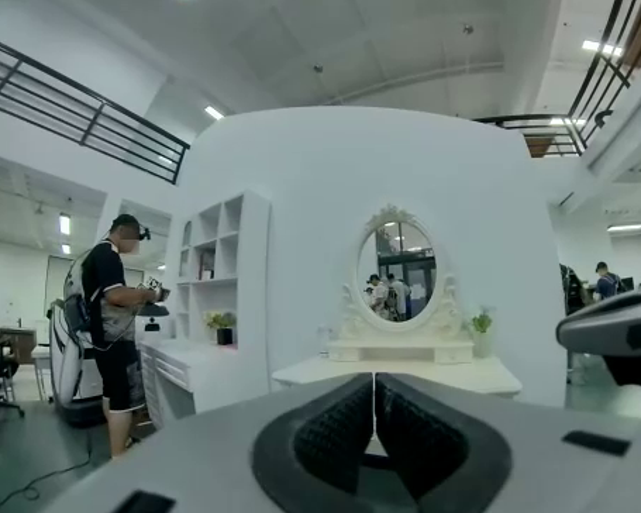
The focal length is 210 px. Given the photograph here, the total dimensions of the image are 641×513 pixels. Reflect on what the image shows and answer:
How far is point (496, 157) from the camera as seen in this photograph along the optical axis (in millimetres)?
923

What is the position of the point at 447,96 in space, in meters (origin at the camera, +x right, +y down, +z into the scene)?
(2.873, -4.042, 3.902)

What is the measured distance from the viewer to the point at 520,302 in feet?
2.39

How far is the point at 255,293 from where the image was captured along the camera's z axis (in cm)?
153.8

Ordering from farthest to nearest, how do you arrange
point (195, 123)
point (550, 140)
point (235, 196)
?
point (195, 123) > point (550, 140) > point (235, 196)

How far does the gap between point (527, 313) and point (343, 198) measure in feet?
4.26

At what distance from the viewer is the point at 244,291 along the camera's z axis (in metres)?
1.46

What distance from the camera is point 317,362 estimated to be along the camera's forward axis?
1058mm

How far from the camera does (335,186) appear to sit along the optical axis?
1.47m

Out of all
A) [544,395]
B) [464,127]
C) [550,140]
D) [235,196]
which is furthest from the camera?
[550,140]

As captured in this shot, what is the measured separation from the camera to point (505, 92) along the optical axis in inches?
121.16

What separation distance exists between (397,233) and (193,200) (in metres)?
2.59

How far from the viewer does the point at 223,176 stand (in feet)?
7.67

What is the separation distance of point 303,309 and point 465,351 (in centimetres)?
100.3

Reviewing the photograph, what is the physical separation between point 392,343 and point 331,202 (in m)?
0.99

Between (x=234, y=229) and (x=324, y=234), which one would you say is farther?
(x=234, y=229)

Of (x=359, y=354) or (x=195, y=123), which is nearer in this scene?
(x=359, y=354)

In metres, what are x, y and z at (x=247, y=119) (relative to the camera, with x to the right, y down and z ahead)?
(-0.977, -1.702, 2.449)

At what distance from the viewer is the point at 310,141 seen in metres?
1.73

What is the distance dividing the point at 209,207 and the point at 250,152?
0.77 metres

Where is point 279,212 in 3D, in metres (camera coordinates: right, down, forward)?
(-0.330, -0.353, 1.712)

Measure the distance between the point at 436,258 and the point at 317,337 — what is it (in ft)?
2.65
